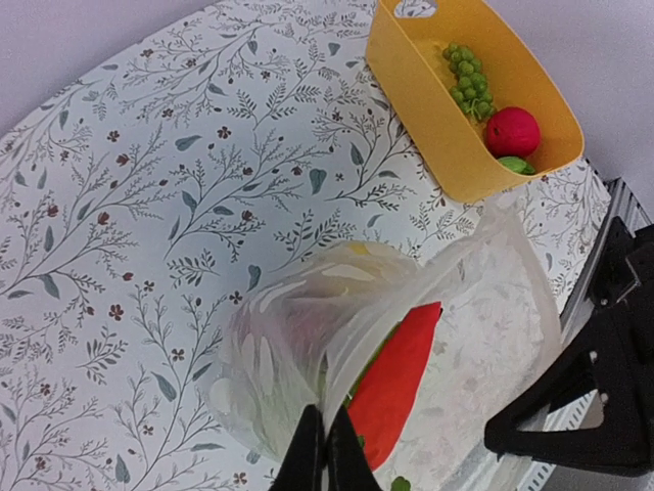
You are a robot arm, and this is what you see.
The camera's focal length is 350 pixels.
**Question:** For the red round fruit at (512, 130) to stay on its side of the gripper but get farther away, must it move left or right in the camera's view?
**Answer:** Right

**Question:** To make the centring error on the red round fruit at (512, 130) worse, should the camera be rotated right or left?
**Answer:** Left

